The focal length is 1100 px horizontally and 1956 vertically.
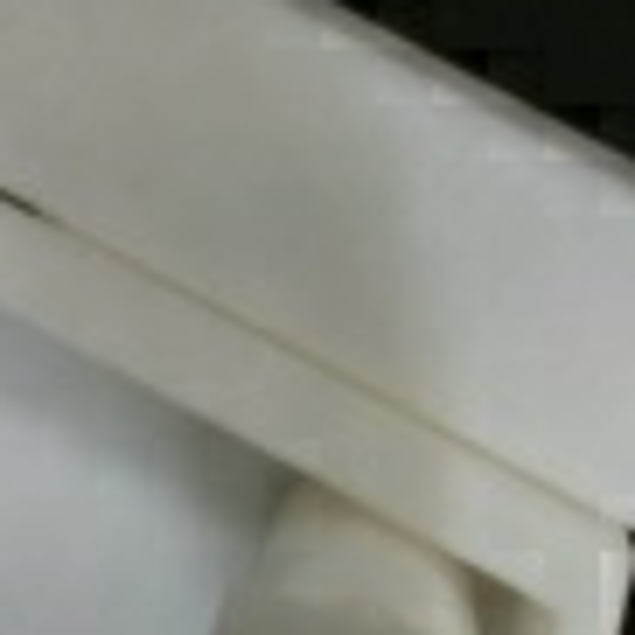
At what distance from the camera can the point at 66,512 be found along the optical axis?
15.5 cm

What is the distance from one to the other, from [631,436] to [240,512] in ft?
0.184

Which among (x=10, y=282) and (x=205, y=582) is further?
(x=205, y=582)

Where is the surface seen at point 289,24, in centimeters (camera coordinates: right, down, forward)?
(-0.3, -1.7, 11.9)

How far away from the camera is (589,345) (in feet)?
0.393

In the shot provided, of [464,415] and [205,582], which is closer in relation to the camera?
[464,415]

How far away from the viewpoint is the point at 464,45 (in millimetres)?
145

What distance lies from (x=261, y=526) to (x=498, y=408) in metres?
0.043

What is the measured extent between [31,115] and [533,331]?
0.057 m

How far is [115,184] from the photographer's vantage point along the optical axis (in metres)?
0.123

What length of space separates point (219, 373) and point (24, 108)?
0.088 ft

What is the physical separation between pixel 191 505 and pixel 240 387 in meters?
0.032

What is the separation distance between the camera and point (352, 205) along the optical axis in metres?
0.121

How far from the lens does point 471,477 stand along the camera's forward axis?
0.122m

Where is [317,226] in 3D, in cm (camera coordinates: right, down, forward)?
(0.0, -0.6, 12.1)

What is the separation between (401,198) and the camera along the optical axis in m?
0.120

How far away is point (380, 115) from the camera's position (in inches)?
4.70

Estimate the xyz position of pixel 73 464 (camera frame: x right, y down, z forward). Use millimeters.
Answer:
(-34, 12, 154)

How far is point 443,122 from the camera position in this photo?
11.9 cm
